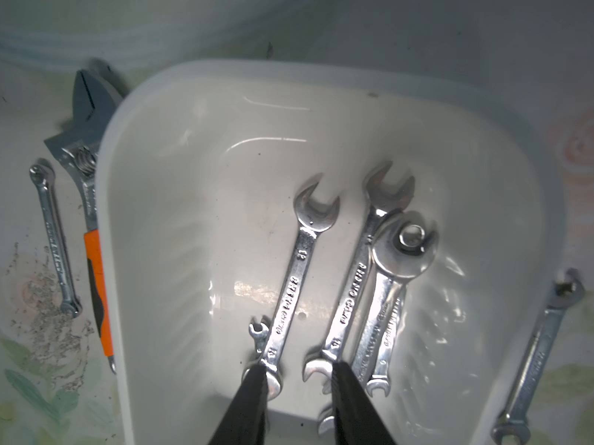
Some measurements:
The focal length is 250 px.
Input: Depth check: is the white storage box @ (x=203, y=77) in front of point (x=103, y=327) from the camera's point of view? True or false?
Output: true
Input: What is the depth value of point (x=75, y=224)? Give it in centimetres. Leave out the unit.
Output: 18.1
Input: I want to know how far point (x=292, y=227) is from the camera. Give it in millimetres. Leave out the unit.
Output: 159
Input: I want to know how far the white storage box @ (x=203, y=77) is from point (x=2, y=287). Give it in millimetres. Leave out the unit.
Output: 267
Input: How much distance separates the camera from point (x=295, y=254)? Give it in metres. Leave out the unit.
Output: 0.163
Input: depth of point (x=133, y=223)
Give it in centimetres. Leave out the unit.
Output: 11.1
